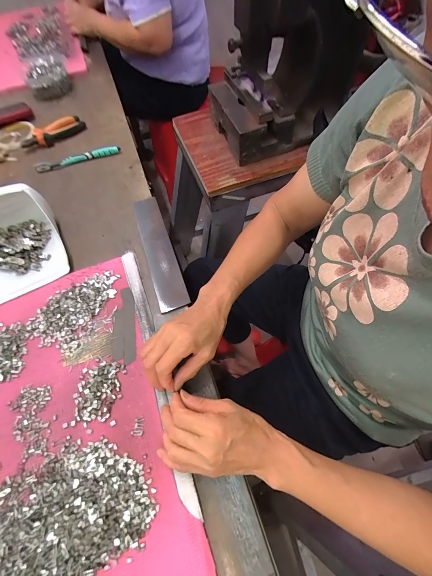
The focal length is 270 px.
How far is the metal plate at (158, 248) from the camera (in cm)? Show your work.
Edges: (146, 198), (176, 309)
Real size across the view ≈ 20.6 cm
Apparent size = √((176 − 146)² + (309 − 198)²) = 115 px
Depth = focal length × real size ÷ apparent size = 270 × 20.6 ÷ 115 = 48.4 cm
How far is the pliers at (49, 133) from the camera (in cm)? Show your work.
Edges: (20, 147), (84, 122)
Real size across the view ≈ 16.6 cm
Apparent size = √((84 − 20)² + (147 − 122)²) = 69 px
Depth = focal length × real size ÷ apparent size = 270 × 16.6 ÷ 69 = 65.0 cm
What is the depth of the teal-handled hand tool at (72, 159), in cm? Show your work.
Edges: (35, 169), (120, 148)
Real size across the view ≈ 19.7 cm
Apparent size = √((120 − 35)² + (169 − 148)²) = 88 px
Depth = focal length × real size ÷ apparent size = 270 × 19.7 ÷ 88 = 60.4 cm
